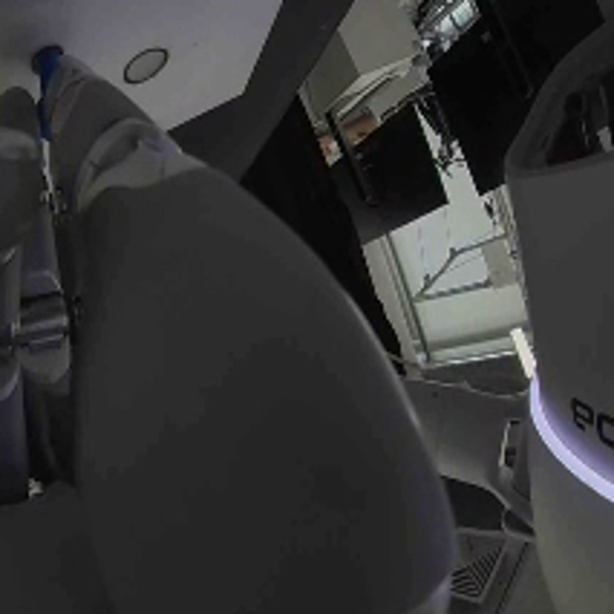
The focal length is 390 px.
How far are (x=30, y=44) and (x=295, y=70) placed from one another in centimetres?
24.9

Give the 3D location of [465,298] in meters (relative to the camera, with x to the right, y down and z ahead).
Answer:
(1.718, -0.033, 4.207)

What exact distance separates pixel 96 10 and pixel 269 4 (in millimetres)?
107

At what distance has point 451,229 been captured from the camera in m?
3.989

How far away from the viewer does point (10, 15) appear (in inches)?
2.90

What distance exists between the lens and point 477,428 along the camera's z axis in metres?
0.465

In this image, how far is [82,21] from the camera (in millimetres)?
96

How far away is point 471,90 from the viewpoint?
1.119 metres

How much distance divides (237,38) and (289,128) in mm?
1424

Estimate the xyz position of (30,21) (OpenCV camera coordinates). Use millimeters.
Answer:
(-78, -69, 81)

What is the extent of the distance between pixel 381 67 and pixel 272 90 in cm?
136.0

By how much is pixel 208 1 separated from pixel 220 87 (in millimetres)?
99

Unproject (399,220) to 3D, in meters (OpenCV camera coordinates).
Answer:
(0.424, -0.296, 1.770)

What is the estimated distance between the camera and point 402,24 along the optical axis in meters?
1.552

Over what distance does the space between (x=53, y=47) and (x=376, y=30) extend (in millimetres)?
1631

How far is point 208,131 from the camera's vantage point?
309 mm

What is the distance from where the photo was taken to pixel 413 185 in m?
1.696

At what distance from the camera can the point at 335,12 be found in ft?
0.806
